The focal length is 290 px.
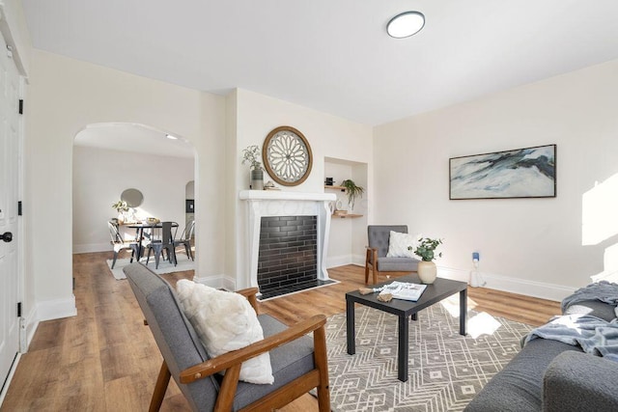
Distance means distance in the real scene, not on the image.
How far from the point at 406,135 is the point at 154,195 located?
22.5 feet

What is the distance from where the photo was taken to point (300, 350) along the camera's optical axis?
137cm

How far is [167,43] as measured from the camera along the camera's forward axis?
2740 mm

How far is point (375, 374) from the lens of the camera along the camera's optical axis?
1.91 meters

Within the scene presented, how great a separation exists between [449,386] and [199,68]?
361cm

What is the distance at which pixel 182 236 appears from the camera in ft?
26.8

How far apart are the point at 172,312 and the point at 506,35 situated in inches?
129

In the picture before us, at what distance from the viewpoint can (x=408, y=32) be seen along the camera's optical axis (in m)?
2.48

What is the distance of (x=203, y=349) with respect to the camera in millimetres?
1129

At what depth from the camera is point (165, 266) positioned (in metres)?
5.22

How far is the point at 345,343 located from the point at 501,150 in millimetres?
3248

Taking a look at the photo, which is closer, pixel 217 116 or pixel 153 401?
pixel 153 401

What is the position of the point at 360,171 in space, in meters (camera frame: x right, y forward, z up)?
(0.98, 5.54, 0.66)

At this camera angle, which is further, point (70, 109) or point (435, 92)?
point (435, 92)

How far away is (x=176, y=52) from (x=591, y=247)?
189 inches

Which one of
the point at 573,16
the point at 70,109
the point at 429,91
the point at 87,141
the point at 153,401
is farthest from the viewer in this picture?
the point at 87,141

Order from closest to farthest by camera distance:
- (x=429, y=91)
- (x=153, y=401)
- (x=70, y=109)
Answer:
(x=153, y=401)
(x=70, y=109)
(x=429, y=91)

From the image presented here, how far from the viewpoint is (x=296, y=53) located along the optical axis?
2.90 m

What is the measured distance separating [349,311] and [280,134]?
2762 mm

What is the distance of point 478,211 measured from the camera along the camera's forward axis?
159 inches

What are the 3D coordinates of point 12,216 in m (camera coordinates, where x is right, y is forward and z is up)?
(-2.08, 2.04, -0.07)

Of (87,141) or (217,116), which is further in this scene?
(87,141)

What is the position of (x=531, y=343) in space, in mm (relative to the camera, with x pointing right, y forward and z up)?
(1073, 1411, -666)
